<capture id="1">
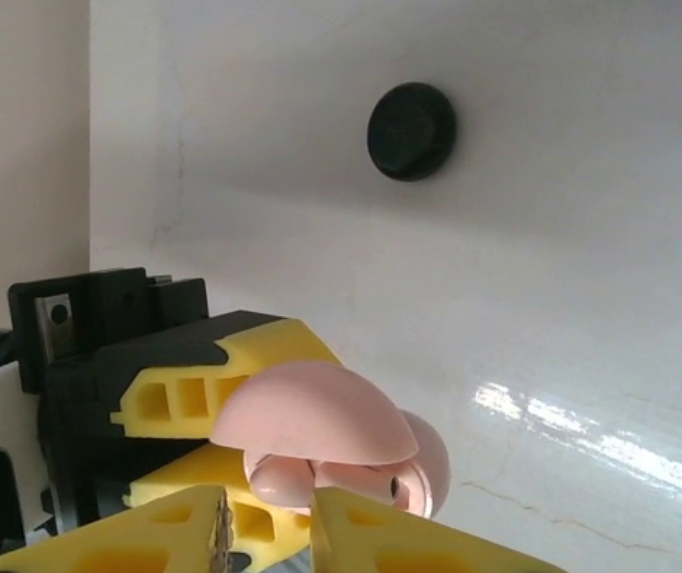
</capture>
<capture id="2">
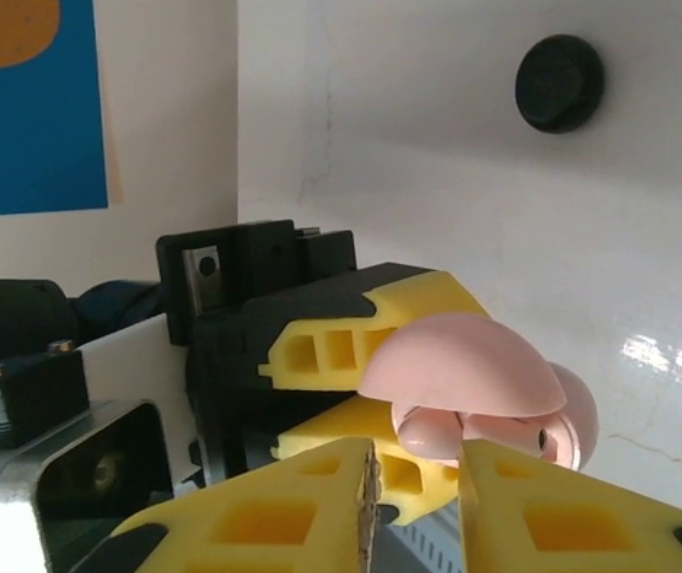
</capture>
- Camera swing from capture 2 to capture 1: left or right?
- Right.
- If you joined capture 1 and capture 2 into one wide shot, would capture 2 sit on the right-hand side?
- No.
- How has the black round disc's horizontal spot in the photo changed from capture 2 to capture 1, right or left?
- Left.
